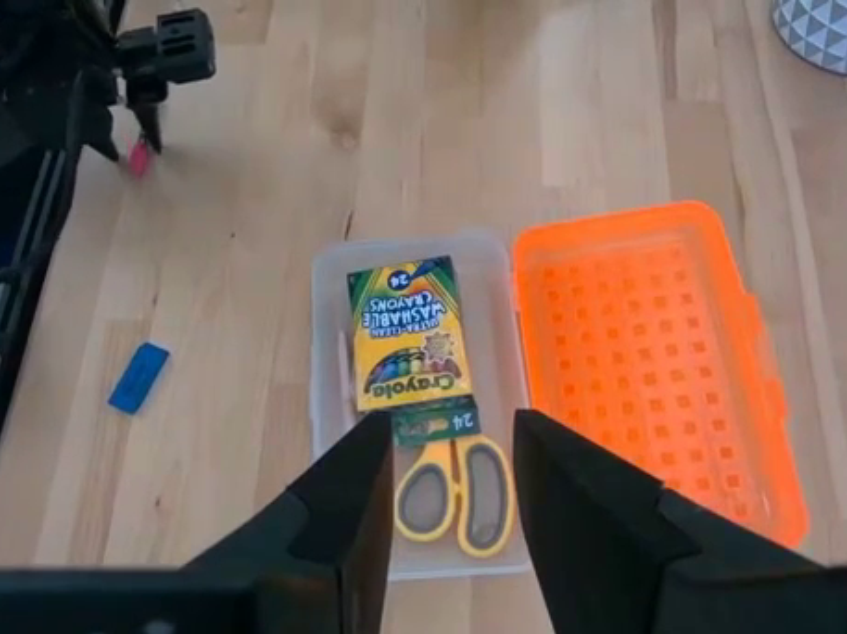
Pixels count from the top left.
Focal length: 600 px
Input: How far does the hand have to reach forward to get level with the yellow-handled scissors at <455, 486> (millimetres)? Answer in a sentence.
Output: The approach-axis offset between the TCP and the yellow-handled scissors at <455, 486> is 220 mm.
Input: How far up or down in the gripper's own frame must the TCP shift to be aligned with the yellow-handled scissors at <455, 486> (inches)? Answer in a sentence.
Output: The TCP, moving up or down in the gripper frame to center on the yellow-handled scissors at <455, 486>, needs to go 6.5 in down.
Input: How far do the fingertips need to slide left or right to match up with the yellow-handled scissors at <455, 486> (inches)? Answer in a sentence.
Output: Seen from the wrist camera, the yellow-handled scissors at <455, 486> is offset from the fingertips by 1.0 in to the right.
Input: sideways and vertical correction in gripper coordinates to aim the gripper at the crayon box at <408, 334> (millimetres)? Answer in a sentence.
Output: To center the crayon box at <408, 334> on the tool axis, the gripper moves 3 mm to the left and 78 mm down.
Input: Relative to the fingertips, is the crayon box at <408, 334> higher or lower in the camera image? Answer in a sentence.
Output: The crayon box at <408, 334> is higher in the camera image.
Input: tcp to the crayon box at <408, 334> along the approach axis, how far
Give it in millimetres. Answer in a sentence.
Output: The forward offset of the crayon box at <408, 334> from the gripper's fingertips along the gripper's axis is 258 mm.
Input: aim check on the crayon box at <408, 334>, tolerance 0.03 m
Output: no
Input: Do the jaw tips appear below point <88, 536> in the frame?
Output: No.
